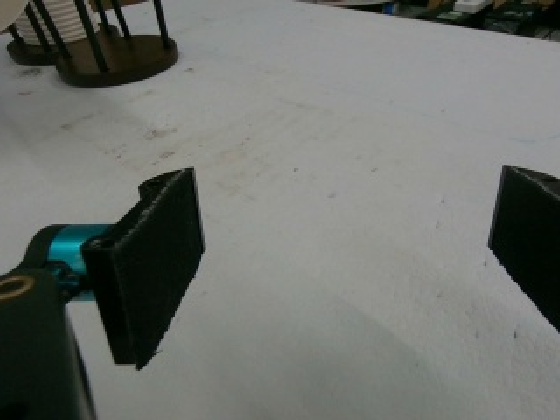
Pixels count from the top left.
1. From where this photo was taken, how far away is pixel (209, 119) in cm? No need to be exact. Number only.
27
2. Could you figure out which of pixel (247, 44) and pixel (410, 389) is farther away?
pixel (247, 44)
3. What is the depth value of pixel (221, 298) in cm? No need to be exact. Number only.
15
